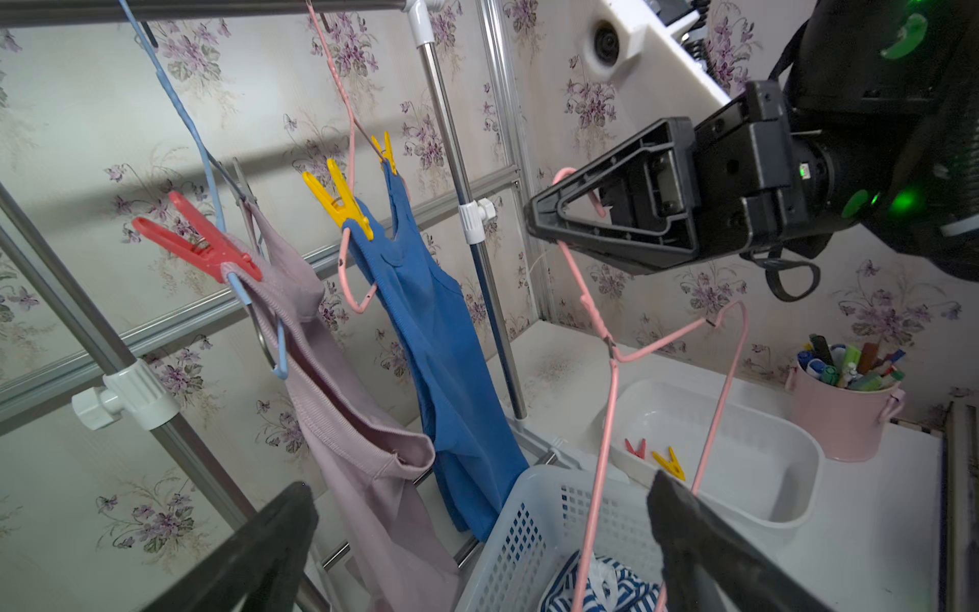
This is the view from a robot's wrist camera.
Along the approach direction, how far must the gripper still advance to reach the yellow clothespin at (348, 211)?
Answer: It's 17.8 cm.
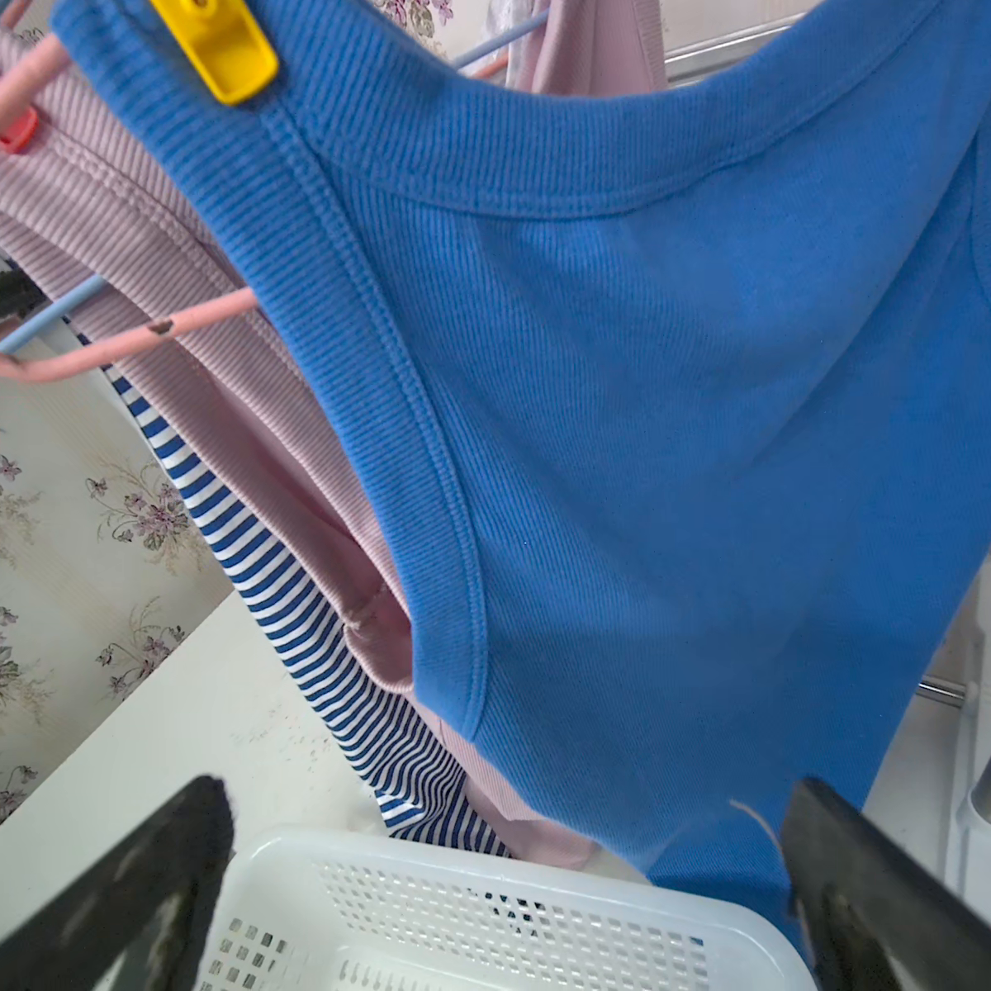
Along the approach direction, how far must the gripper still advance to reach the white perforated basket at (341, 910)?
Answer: It's 16.4 cm.
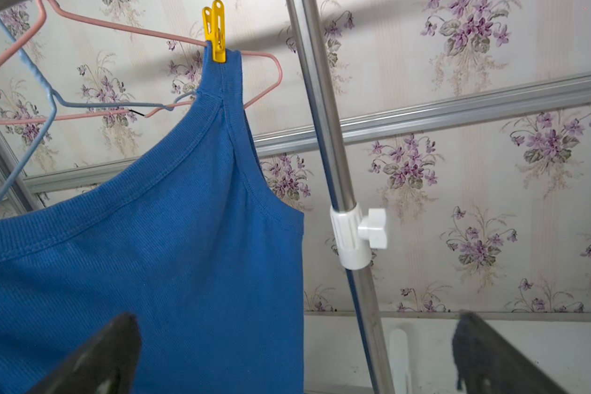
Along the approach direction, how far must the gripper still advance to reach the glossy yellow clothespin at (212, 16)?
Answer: It's 26.2 cm.
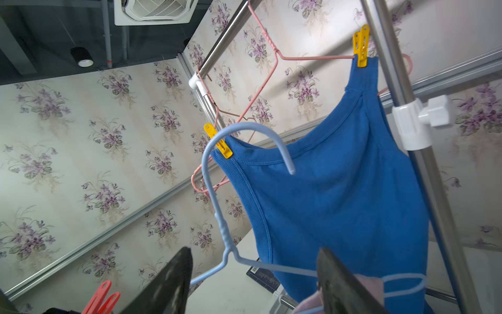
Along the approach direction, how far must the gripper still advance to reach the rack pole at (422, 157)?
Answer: It's 12.0 cm.
